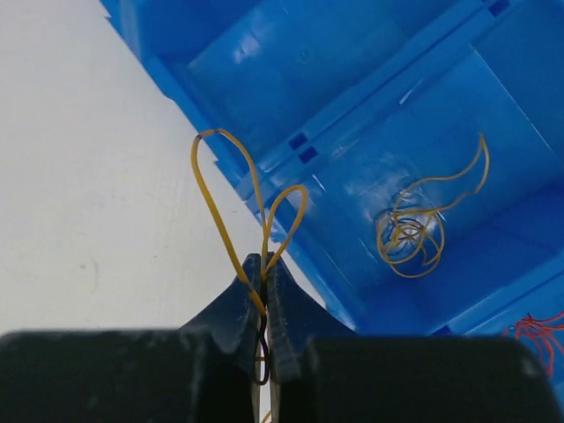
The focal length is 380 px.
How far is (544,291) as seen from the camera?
0.232 metres

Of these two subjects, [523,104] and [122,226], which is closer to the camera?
[523,104]

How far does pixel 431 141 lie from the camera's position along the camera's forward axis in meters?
0.335

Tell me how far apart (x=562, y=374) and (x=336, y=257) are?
0.221 m

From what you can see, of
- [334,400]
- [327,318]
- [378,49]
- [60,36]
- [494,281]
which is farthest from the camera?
[60,36]

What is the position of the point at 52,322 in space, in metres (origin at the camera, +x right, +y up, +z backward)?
(-0.262, -0.125, -0.418)

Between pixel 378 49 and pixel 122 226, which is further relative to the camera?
pixel 122 226

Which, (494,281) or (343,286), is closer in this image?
(494,281)

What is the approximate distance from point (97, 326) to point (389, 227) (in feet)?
1.077

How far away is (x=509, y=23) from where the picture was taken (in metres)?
0.261

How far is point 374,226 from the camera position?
13.83 inches

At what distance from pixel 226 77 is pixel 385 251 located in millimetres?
221

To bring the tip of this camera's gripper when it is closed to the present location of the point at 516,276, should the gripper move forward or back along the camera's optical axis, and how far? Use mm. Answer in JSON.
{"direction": "forward", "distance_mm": 87}

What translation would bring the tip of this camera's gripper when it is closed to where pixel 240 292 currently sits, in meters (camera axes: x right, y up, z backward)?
(-0.003, -0.004, 0.049)

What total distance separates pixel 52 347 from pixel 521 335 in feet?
1.307

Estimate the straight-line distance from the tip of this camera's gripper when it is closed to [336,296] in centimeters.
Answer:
17.8

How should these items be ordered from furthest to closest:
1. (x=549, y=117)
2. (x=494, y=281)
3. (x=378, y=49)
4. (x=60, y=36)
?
(x=60, y=36), (x=378, y=49), (x=549, y=117), (x=494, y=281)

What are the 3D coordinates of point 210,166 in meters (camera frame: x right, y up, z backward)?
(-0.071, 0.045, -0.370)

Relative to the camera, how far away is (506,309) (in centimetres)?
23.6

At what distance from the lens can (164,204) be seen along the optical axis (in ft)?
1.252

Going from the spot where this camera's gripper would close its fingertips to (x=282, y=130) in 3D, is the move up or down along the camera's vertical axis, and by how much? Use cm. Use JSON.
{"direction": "up", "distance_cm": 9.3}

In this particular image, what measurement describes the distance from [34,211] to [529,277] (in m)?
0.456

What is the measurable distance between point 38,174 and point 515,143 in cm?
46.6

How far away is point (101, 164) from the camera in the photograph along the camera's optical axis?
38.7cm

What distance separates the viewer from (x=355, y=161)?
1.136 feet

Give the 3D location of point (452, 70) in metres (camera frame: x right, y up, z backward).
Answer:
(0.143, 0.119, -0.325)

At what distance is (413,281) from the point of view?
0.328 meters
